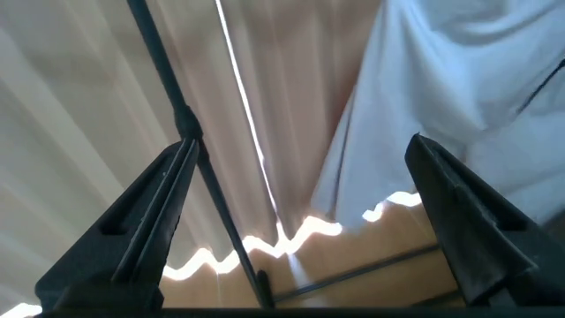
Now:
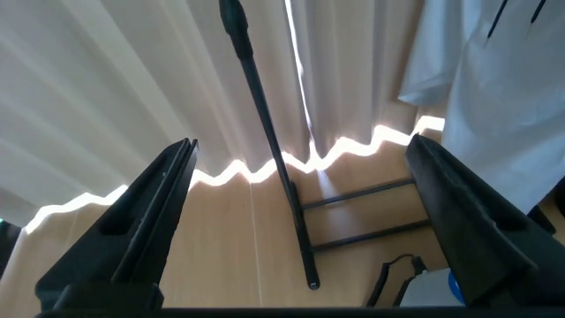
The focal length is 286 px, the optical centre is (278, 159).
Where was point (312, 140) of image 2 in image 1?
[278, 221]
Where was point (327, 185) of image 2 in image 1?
[298, 270]
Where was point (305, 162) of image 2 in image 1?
[273, 245]
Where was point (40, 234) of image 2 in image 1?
out of view
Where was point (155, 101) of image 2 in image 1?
[114, 194]
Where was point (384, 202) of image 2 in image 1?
[359, 284]
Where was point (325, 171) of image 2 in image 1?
[295, 255]
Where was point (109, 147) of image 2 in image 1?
[58, 246]
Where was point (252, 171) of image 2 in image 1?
[218, 260]
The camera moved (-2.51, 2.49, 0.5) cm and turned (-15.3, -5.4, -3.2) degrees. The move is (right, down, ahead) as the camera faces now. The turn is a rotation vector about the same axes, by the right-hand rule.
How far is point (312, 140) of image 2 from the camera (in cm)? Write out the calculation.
Same point in image 1: (278, 221)
Lens distortion: small
Corrected for the turn = (278, 221) rotated by (15.3, 5.4, 3.2) degrees = (304, 144)
Parallax in x = 304 - 312 = -8 px, too small to triangulate
Estimated depth ~ 107.9 cm
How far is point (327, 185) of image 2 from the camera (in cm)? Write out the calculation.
Same point in image 1: (298, 270)
Lens distortion: small
Corrected for the turn = (298, 270) rotated by (15.3, 5.4, 3.2) degrees = (319, 191)
Parallax in x = 319 - 327 = -8 px, too small to triangulate
Estimated depth ~ 112.7 cm
